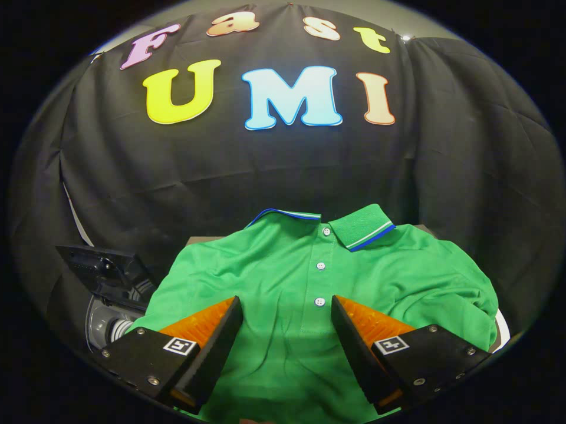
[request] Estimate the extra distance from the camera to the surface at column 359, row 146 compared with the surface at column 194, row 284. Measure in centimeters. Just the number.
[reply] 52.7
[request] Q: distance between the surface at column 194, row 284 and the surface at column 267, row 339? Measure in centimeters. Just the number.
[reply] 10.0
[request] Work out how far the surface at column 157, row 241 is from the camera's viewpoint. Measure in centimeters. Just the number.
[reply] 74.6
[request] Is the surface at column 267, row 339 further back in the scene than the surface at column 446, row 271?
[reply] No
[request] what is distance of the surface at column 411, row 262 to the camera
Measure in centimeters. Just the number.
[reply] 16.9
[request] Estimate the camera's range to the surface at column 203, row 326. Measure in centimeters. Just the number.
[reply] 9.2
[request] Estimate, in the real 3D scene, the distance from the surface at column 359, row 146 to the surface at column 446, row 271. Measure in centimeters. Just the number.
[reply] 68.4
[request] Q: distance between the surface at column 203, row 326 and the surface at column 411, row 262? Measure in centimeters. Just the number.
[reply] 20.6
